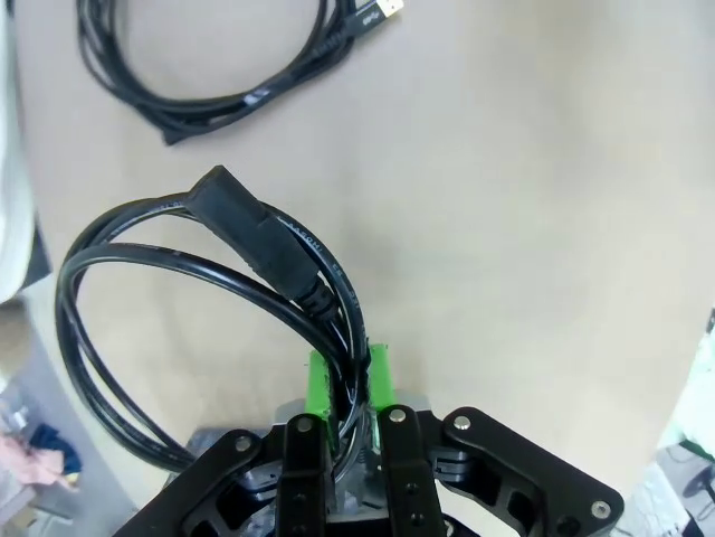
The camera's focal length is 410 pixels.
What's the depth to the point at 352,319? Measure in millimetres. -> Roughly 134 millimetres
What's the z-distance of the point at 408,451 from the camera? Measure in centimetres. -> Roughly 9 centimetres
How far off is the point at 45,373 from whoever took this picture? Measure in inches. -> Roughly 60 inches
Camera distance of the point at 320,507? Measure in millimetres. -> Roughly 76 millimetres
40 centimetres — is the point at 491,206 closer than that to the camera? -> Yes
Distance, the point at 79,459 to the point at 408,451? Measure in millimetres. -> Roughly 2537 millimetres
